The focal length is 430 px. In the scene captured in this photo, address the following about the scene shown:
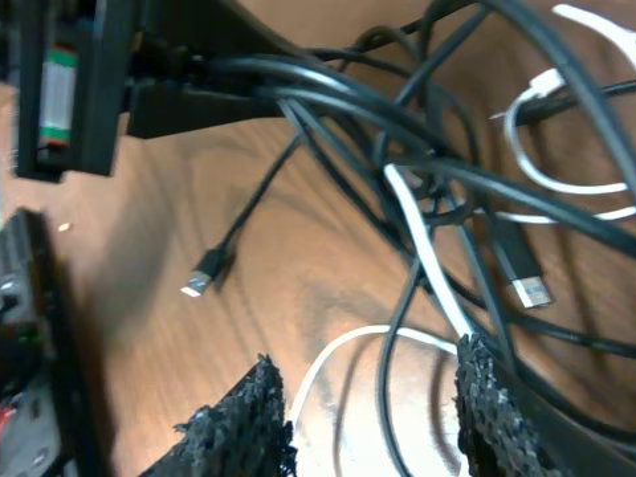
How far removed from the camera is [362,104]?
12.6 centimetres

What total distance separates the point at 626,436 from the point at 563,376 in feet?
0.088

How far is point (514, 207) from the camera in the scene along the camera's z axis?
7.56 inches

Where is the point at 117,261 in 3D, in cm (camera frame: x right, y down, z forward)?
(-16.1, 1.9, 36.1)

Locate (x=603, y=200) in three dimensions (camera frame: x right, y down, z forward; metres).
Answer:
(0.121, -0.016, 0.171)

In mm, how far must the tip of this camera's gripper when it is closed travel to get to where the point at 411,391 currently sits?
103

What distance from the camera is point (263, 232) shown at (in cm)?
27.9

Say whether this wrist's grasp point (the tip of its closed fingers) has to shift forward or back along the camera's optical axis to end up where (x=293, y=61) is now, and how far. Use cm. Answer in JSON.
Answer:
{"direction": "forward", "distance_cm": 4.2}

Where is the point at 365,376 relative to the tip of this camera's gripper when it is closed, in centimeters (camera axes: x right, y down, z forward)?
(1.5, 3.1, 10.7)

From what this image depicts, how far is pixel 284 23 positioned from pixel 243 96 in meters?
0.252

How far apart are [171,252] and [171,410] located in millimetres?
112

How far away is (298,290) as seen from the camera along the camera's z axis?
9.59 inches

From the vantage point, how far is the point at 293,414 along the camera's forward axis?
0.216 m

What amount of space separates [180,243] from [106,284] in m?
0.083

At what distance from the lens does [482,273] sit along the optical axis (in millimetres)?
168

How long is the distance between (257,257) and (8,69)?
164 mm

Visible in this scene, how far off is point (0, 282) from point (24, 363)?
5.11 inches

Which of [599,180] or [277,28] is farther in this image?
[277,28]

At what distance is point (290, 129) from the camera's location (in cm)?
30.5

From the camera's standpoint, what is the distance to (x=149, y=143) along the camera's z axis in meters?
0.411

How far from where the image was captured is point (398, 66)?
0.267m

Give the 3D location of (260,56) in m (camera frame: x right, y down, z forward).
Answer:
(-0.018, -0.057, 0.137)

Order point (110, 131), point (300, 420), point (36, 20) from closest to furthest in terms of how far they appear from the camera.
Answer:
point (36, 20)
point (110, 131)
point (300, 420)

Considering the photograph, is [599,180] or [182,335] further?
[182,335]

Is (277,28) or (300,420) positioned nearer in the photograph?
(300,420)

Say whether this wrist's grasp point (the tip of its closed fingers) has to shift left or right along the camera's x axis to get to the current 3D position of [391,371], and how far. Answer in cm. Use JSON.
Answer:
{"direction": "right", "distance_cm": 2.6}

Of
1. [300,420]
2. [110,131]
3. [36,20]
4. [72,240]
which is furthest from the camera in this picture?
[72,240]
